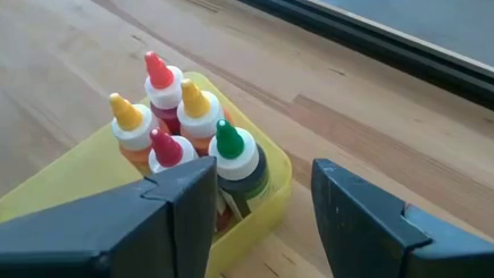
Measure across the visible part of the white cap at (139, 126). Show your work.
Actual size ≈ 2.7 cm
Endpoints: (119, 141), (154, 116)
Size in the image = √((154 - 119)² + (141 - 116)²) = 43 px
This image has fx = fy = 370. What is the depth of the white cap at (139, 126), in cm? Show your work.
Distance from the camera = focal length · actual size / size in the image = 370 · 2.7 / 43 = 23.2 cm
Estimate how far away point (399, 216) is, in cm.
6.9
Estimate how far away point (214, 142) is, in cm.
21.8
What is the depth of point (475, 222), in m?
0.252
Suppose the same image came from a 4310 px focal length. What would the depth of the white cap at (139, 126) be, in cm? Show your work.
Distance from the camera = focal length · actual size / size in the image = 4310 · 2.7 / 43 = 270.6 cm
